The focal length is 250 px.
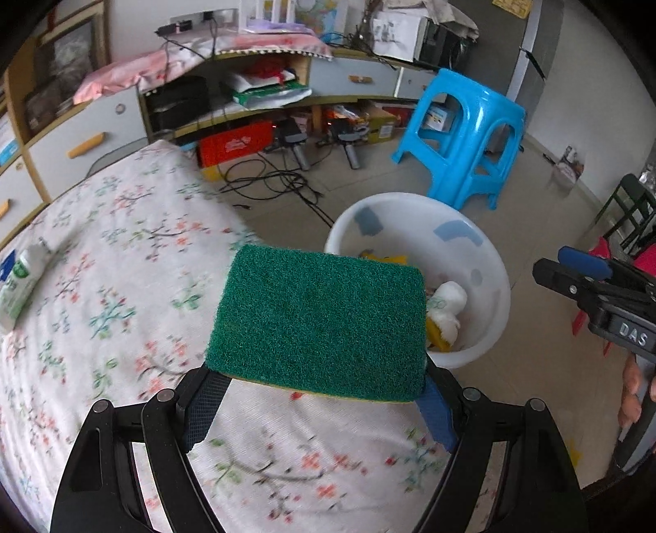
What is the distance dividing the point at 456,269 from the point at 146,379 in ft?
1.057

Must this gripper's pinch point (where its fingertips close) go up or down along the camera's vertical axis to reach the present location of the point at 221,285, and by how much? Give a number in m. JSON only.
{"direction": "up", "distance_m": 0.028}

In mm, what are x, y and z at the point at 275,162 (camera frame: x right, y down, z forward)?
(-153, -378, 775)

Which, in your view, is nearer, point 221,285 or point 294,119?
point 221,285

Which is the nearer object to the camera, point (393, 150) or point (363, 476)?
point (363, 476)

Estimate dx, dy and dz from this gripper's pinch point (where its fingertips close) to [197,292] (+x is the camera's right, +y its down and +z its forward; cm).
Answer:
(-8.4, -2.3, 2.8)

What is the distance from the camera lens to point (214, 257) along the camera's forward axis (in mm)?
176

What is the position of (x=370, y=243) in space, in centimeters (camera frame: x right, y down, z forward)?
(5.9, -3.8, 29.2)

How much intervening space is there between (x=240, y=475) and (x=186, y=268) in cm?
14.4

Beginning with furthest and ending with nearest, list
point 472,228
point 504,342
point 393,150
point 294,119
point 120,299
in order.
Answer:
point 393,150, point 294,119, point 504,342, point 472,228, point 120,299

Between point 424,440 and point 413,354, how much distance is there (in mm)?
83

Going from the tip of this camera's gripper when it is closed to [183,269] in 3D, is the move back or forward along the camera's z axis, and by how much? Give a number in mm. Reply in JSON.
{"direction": "forward", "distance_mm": 37}

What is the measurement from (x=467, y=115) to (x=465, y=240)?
63.2cm

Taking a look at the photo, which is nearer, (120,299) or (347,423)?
(347,423)

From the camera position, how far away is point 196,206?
0.207 meters

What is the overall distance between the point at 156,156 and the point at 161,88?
0.437 meters

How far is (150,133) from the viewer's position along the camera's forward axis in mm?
506

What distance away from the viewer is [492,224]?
2.558ft

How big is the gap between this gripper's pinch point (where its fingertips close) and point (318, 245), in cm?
47.5

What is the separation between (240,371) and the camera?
7.8 centimetres

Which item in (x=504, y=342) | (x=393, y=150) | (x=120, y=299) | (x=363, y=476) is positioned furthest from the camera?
(x=393, y=150)

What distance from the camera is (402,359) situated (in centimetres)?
8.0

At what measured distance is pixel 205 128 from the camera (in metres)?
0.636

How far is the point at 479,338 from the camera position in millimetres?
189

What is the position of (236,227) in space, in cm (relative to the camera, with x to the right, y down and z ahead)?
(-7.1, -4.0, 20.1)

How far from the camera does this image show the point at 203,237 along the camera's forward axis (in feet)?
0.611

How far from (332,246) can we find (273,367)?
14.7cm
